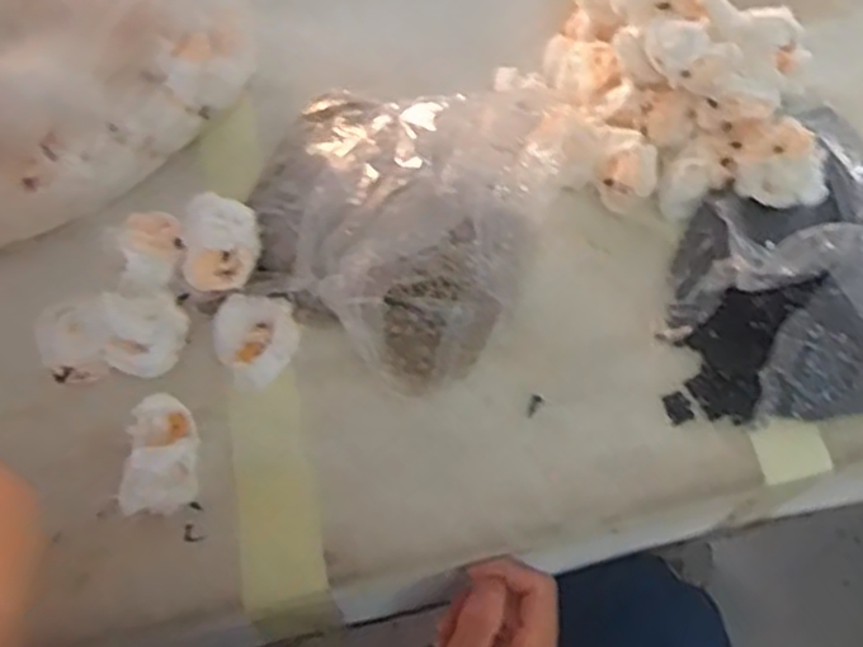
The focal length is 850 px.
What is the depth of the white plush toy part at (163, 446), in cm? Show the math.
Edge pixels: (161, 392), (157, 513)
True span ~ 7.0 cm
Apparent span = sqrt((161 - 157)**2 + (513 - 392)**2) = 121 px
Distance = focal length * true span / apparent span = 850 * 7.0 / 121 = 49.2 cm
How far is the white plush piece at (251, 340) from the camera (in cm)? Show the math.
Edge pixels: (256, 295), (256, 389)
True span ~ 5.8 cm
Apparent span = 389 - 295 = 94 px
Distance = focal length * true span / apparent span = 850 * 5.8 / 94 = 52.4 cm
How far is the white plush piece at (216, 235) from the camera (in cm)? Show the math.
Edge pixels: (214, 192), (214, 291)
True span ~ 6.2 cm
Apparent span = 291 - 192 = 99 px
Distance = focal length * true span / apparent span = 850 * 6.2 / 99 = 53.2 cm
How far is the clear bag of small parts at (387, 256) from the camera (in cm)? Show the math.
Edge pixels: (249, 198), (548, 196)
True span ~ 19.6 cm
Apparent span = sqrt((548 - 249)**2 + (198 - 196)**2) = 299 px
Distance = focal length * true span / apparent span = 850 * 19.6 / 299 = 55.7 cm
